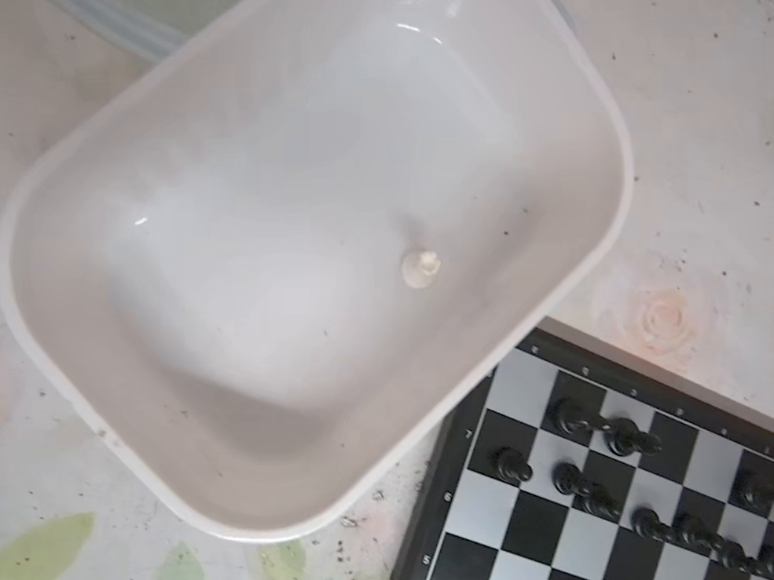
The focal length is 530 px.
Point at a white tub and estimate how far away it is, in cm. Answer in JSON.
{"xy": [497, 60], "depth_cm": 26.0}
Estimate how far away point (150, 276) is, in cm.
25.3
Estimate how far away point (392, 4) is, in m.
0.259
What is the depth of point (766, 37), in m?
0.331
